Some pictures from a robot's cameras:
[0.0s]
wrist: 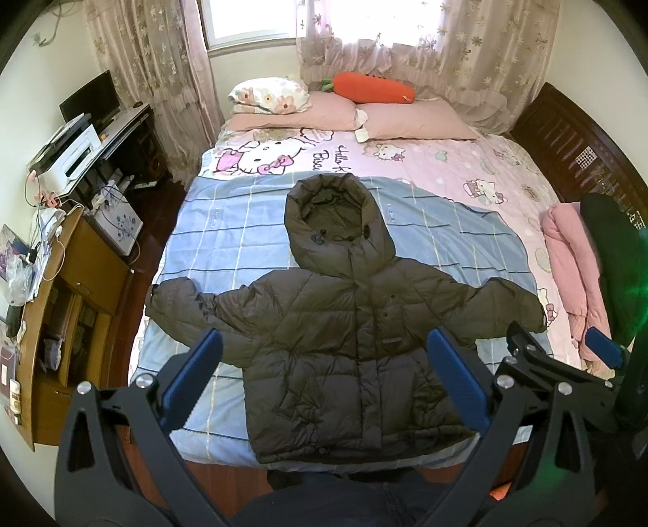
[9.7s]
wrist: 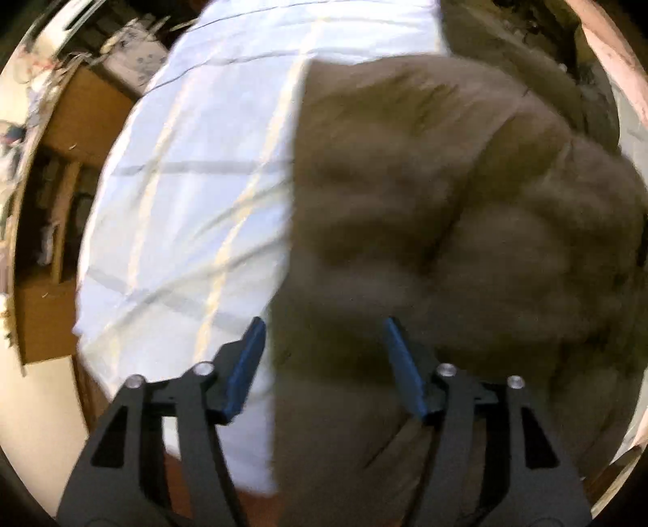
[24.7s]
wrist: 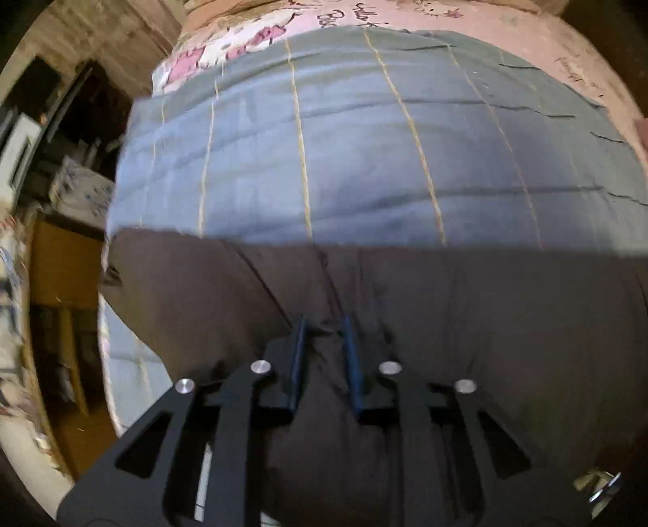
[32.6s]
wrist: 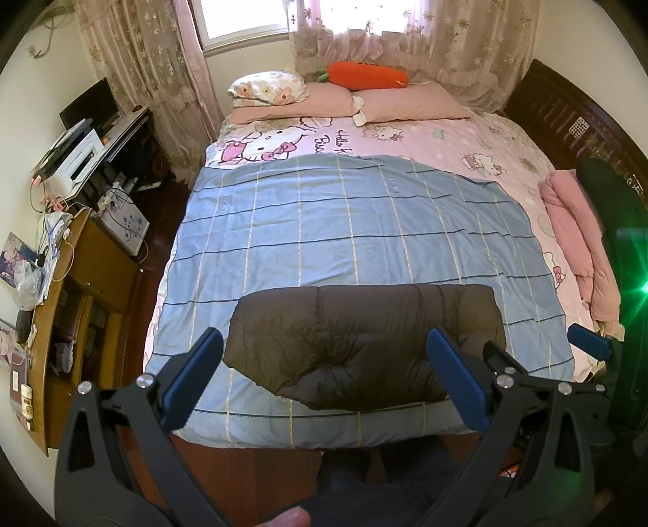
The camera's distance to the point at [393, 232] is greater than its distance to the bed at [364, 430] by 262 mm.
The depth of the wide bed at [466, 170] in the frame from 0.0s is 942 mm.
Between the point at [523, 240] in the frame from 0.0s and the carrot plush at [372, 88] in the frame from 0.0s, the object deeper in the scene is the carrot plush at [372, 88] in the frame from 0.0s.
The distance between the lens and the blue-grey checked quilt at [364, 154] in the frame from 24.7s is 260 mm.
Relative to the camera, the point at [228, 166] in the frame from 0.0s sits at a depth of 916 mm.
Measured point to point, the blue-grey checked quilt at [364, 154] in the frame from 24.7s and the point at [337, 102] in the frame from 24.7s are 96 mm apart.
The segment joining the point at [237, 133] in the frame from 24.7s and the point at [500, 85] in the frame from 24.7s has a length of 428 mm.
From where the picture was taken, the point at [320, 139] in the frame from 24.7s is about 272 mm away.
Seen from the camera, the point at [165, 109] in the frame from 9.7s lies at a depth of 257 mm.
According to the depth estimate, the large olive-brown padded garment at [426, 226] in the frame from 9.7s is 160 mm from the camera.
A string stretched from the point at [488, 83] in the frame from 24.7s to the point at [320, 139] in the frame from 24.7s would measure 304 mm.
